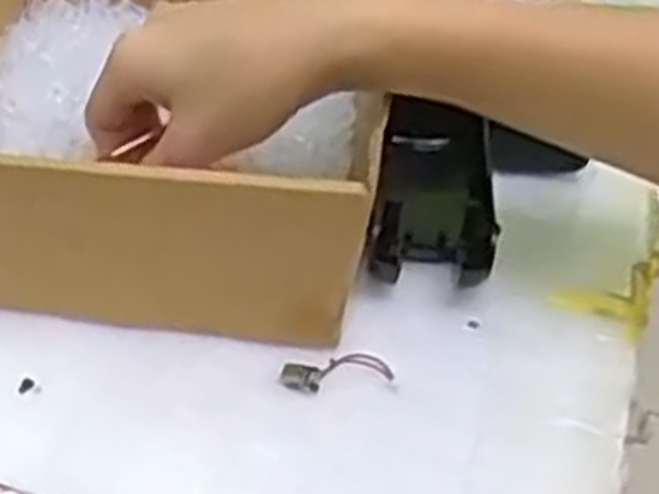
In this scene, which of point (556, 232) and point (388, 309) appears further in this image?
point (556, 232)

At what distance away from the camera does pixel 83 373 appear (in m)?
0.368

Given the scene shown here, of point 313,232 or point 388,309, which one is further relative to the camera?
point 388,309

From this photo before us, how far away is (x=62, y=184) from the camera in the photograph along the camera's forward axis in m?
0.348

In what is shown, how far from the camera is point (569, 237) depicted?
0.457m

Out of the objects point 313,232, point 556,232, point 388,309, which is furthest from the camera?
point 556,232

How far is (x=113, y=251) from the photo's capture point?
0.365 meters

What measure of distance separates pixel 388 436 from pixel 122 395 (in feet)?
0.301

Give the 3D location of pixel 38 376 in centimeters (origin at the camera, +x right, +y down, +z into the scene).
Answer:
(-10.2, 4.5, 36.1)

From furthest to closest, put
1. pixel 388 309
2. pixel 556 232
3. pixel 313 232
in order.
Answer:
pixel 556 232, pixel 388 309, pixel 313 232

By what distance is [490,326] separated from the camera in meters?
0.411

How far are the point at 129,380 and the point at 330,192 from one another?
0.096 meters

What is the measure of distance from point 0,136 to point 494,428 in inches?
9.23

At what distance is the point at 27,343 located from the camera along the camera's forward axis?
37.2 centimetres

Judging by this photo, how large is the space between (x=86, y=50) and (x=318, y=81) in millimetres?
162

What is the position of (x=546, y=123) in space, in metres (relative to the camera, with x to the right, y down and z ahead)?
(0.069, -0.040, 0.394)

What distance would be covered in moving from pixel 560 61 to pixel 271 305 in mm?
119

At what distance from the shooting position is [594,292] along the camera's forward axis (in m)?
0.433

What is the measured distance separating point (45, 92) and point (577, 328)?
0.243m

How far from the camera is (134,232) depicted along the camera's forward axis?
361 millimetres

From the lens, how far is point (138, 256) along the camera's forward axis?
367mm

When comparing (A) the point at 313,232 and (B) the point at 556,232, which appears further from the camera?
(B) the point at 556,232

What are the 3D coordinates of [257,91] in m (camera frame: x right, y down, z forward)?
(-0.026, -0.054, 0.379)
